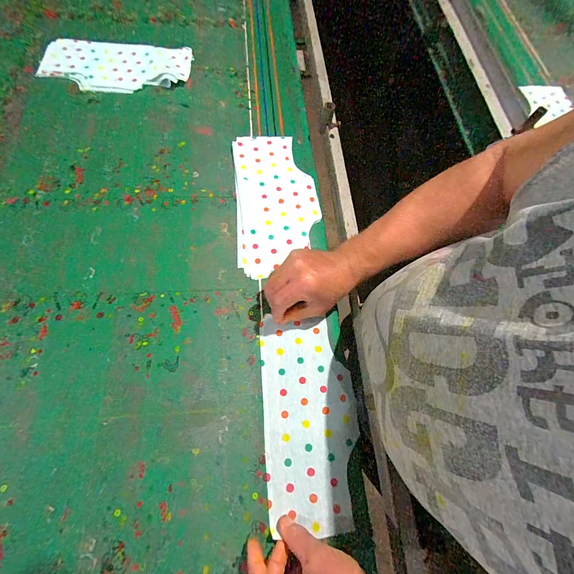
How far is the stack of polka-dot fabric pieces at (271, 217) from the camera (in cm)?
51.1
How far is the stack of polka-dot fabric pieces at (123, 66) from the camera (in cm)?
60.5
